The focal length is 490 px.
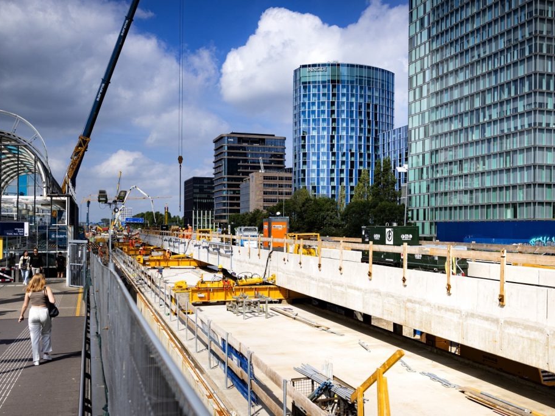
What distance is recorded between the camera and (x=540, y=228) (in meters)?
49.1

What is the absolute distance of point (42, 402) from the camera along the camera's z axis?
6.86 meters

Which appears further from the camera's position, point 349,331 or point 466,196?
point 466,196

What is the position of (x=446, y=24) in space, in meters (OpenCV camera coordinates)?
(25.86, -28.21, 75.25)

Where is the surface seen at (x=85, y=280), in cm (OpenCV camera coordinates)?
(-806, 304, 2024)

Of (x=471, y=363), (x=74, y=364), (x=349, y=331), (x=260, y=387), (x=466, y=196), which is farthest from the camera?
(x=466, y=196)

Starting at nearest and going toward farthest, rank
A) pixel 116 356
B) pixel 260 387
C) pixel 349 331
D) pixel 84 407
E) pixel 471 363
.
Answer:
pixel 116 356 → pixel 84 407 → pixel 260 387 → pixel 471 363 → pixel 349 331

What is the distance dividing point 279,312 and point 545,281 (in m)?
11.1

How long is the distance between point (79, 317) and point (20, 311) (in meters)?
3.03

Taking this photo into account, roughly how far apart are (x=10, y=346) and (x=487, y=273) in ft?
52.5

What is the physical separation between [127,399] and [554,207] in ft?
225

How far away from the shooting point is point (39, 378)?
316 inches

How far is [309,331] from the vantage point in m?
18.8

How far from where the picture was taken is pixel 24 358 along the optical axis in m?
9.31

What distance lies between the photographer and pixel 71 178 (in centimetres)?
5927

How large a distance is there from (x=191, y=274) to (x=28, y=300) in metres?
27.7

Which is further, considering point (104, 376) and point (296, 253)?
point (296, 253)

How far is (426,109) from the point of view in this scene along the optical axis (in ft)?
256

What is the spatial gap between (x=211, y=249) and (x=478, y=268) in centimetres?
2047

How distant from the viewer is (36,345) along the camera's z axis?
347 inches

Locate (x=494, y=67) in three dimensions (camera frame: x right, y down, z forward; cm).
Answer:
(2939, -1900, 6671)

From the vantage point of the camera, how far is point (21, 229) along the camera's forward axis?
2427cm

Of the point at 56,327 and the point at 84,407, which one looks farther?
the point at 56,327
